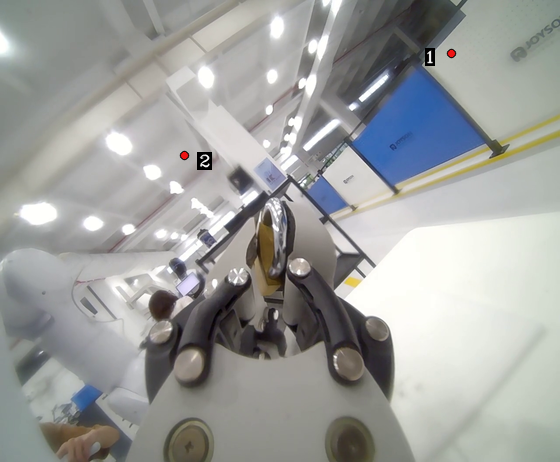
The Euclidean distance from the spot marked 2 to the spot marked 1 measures 4.1 m.
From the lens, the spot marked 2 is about 4.1 m away.
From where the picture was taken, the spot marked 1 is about 1.5 m away.
